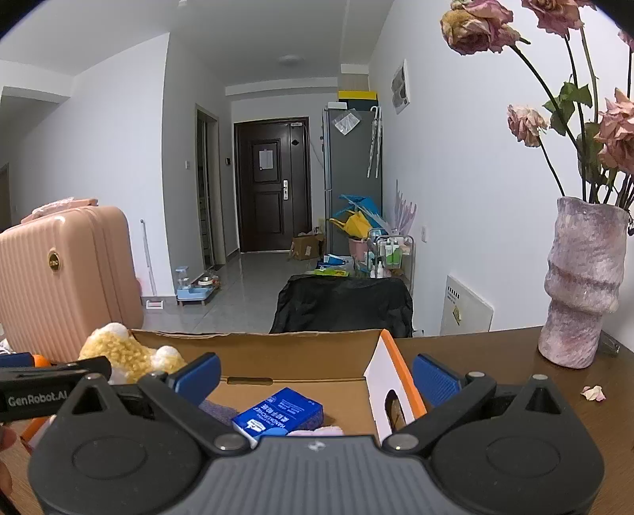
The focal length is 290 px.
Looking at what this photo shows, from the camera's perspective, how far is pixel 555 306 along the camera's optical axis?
0.332 m

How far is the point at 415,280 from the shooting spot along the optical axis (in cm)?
181.8

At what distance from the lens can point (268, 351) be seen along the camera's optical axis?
335mm

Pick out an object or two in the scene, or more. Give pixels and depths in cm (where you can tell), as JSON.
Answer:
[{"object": "purple vase", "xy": [582, 285]}, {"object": "petal", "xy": [593, 393]}, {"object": "box", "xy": [392, 369], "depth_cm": 27.1}, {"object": "purple cloth", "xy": [216, 410]}, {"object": "blue tissue pack", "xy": [277, 411], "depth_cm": 26.0}]

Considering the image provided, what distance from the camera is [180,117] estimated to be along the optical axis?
2392mm

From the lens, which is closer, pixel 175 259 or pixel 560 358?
pixel 560 358

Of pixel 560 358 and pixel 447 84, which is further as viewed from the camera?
pixel 447 84

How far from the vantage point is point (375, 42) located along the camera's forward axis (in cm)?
218.1

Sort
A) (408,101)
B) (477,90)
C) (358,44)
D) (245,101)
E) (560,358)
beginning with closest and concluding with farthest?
(560,358) → (477,90) → (408,101) → (358,44) → (245,101)

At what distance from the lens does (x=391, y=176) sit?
2.325m

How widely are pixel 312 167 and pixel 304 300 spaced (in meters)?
3.699

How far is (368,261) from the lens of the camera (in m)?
2.212

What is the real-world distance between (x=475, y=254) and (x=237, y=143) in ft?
13.819

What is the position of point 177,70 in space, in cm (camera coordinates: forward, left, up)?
(209.6, 139.2, 213.9)

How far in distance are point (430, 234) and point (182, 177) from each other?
95.24 inches

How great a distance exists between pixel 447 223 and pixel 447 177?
8.66 inches

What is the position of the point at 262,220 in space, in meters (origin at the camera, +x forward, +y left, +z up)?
(4.555, 0.885, 1.041)

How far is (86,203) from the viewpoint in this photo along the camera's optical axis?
330 mm
